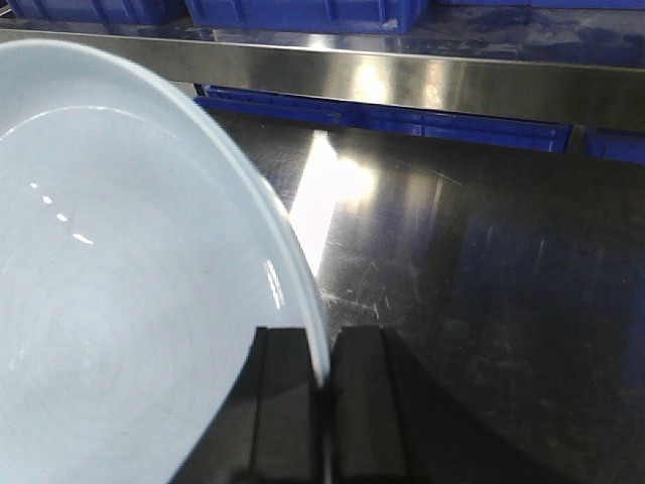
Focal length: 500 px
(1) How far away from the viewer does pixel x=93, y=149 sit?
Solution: ~15.0 cm
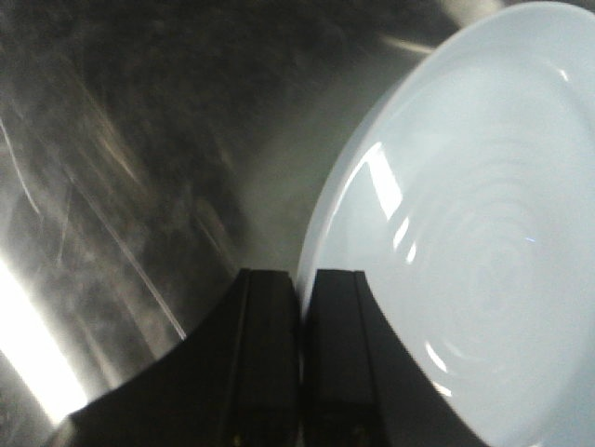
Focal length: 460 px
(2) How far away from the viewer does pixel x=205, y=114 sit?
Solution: ~16.9 cm
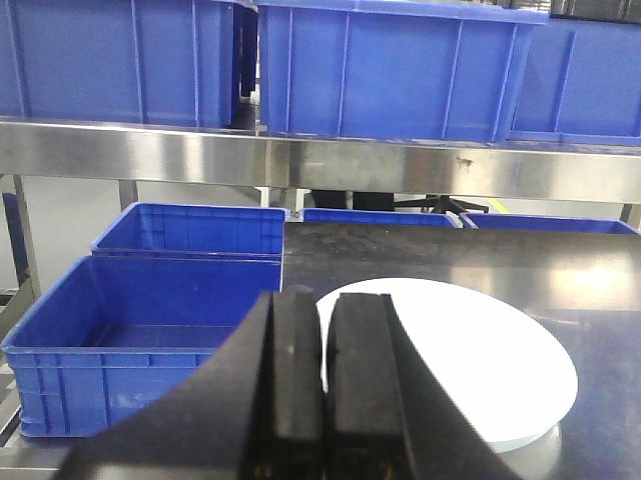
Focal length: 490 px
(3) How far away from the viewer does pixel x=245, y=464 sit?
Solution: ~6.1 cm
